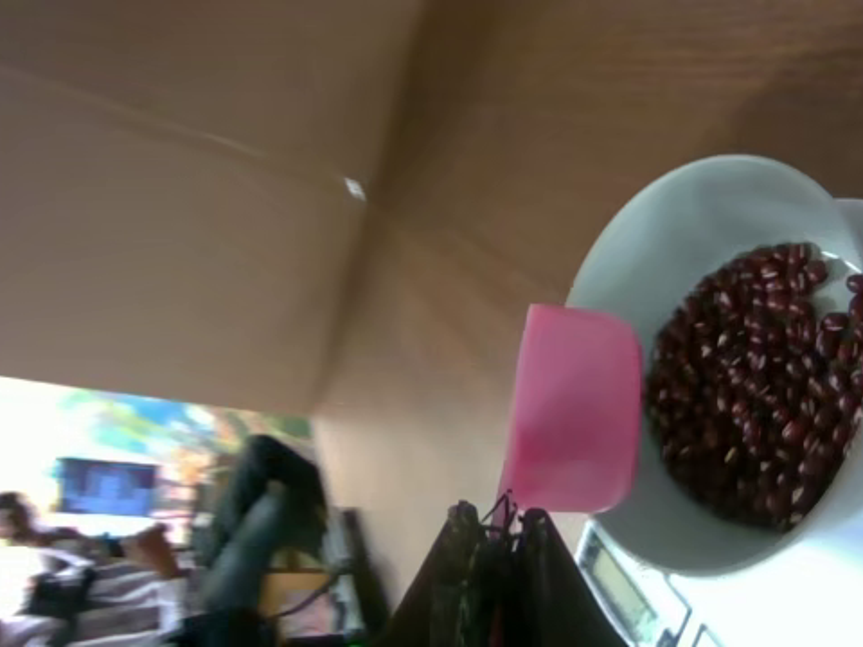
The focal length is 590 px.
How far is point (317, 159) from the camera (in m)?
0.87
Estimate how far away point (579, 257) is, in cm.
37.8
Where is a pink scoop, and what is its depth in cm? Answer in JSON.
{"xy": [574, 425], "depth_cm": 10.7}
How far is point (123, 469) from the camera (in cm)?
215.9
